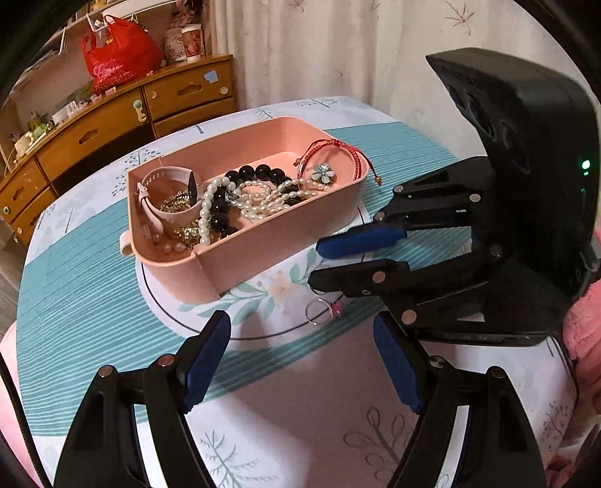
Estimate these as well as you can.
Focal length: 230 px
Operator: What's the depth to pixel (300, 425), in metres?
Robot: 0.103 m
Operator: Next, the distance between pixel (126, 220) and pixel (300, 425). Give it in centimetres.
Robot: 23.7 cm
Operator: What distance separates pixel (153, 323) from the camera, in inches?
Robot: 5.2 in
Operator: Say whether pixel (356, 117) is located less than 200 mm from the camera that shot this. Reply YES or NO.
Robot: NO
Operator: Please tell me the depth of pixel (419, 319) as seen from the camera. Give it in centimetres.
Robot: 8.4 cm
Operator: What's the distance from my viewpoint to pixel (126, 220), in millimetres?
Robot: 188 mm
